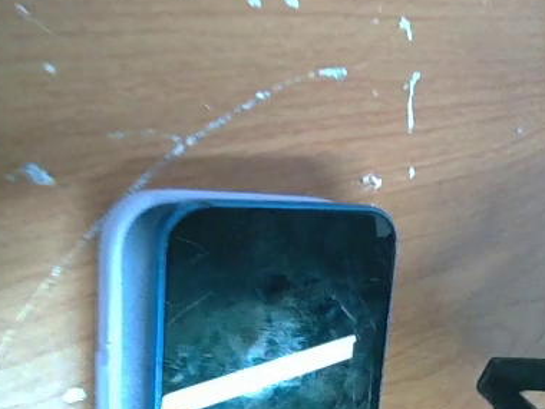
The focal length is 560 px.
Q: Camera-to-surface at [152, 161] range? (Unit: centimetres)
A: 14.9 cm
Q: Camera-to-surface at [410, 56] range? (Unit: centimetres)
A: 19.2 cm
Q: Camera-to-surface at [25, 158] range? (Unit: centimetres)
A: 13.3 cm
